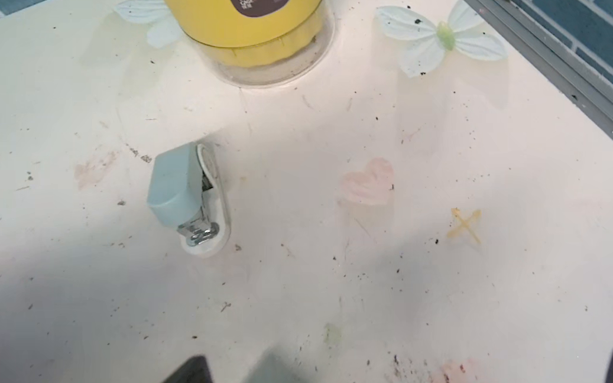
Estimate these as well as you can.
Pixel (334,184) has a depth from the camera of 27.7 cm.
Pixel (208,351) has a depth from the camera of 25.2 cm.
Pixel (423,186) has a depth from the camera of 26.0 cm.
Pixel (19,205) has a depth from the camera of 33.5 cm.
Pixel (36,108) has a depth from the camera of 37.9 cm.
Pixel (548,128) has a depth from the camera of 25.3 cm.
